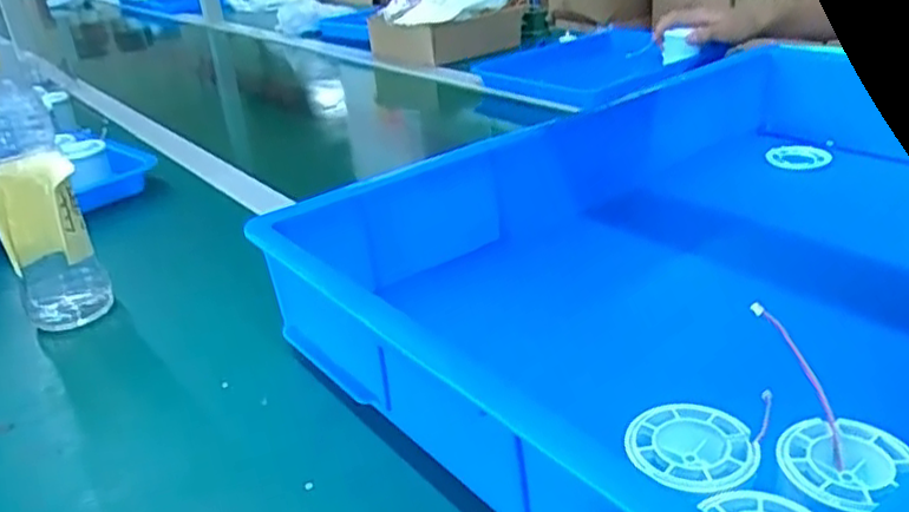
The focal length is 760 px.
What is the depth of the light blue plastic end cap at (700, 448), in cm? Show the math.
Opposite edges: (623, 439), (760, 461)
Real size: about 6.1 cm
Apparent size = sqrt((760 - 623)^2 + (461 - 439)^2) = 139 px
Distance from the camera = focal length * real size / apparent size = 760 * 6.1 / 139 = 33.4 cm
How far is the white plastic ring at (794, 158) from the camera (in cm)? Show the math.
Opposite edges: (764, 158), (832, 158)
Real size: about 6.5 cm
Apparent size = 832 - 764 = 68 px
Distance from the camera = focal length * real size / apparent size = 760 * 6.5 / 68 = 72.6 cm
